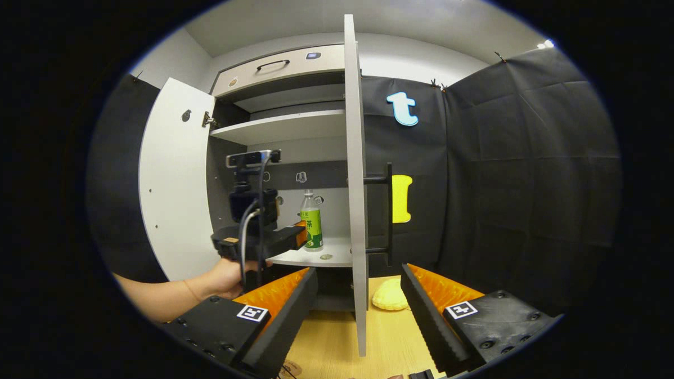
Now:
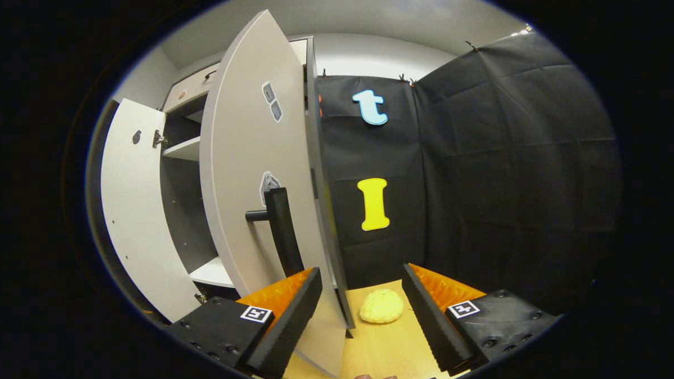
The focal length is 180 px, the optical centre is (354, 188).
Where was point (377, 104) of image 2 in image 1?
[409, 106]
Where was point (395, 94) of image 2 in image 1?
[426, 98]
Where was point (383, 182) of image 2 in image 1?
[409, 179]
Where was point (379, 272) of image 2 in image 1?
[394, 265]
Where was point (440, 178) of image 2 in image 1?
[462, 181]
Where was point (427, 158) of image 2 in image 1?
[452, 161]
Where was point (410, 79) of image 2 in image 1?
[441, 84]
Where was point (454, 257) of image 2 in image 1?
[466, 257]
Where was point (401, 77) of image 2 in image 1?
[433, 82]
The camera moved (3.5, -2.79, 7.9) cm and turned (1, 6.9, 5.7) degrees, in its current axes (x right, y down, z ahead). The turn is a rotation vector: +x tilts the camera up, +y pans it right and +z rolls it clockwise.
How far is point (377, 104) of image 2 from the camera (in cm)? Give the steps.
In image 1: (409, 106)
Lens distortion: too large to triangulate
Estimated depth ≈ 106.6 cm
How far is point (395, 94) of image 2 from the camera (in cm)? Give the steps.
In image 1: (426, 98)
Lens distortion: too large to triangulate
Estimated depth ≈ 110.7 cm
